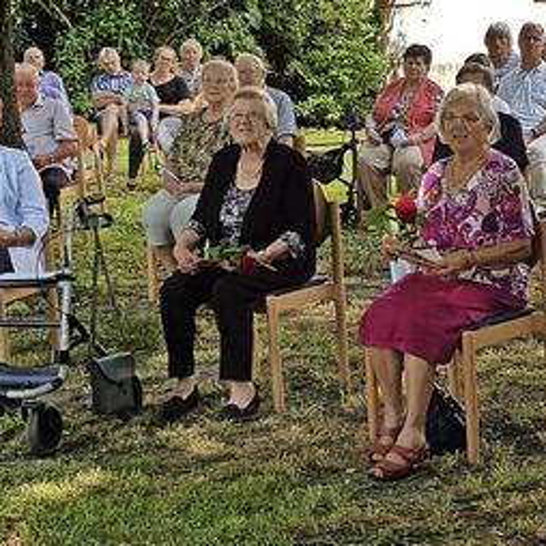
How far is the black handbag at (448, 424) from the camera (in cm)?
544.9
